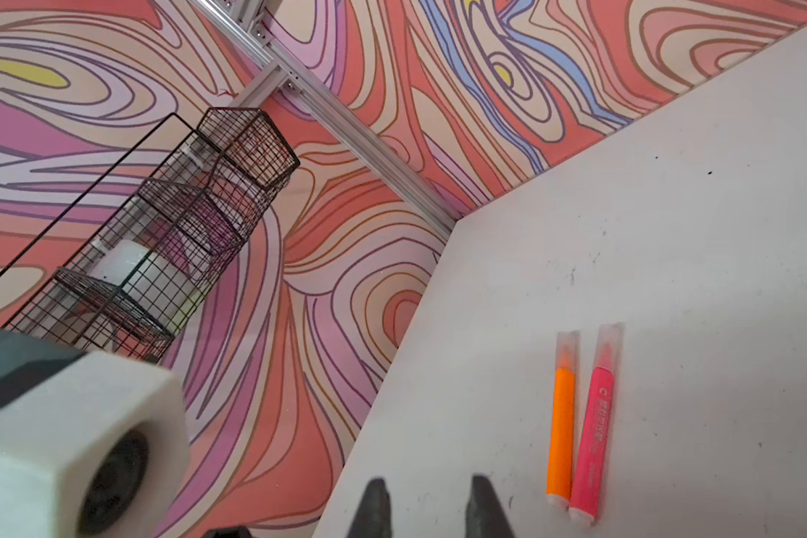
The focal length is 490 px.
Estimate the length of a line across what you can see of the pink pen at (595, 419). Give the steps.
Real span: about 14.3 cm
Opposite edges: (581, 526), (608, 324)
Span in the image = sqrt((608 - 581)^2 + (526 - 324)^2) = 204 px
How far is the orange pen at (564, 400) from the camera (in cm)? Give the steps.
Real span: about 13.2 cm
Opposite edges: (557, 505), (569, 332)
Span in the image = sqrt((569 - 557)^2 + (505 - 332)^2) = 173 px
Depth = focal length * real span / span in the image = 490 * 13.2 / 173 = 37.4 cm
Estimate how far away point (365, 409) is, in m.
0.722
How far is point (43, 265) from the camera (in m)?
0.551
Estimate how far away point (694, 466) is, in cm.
27.4
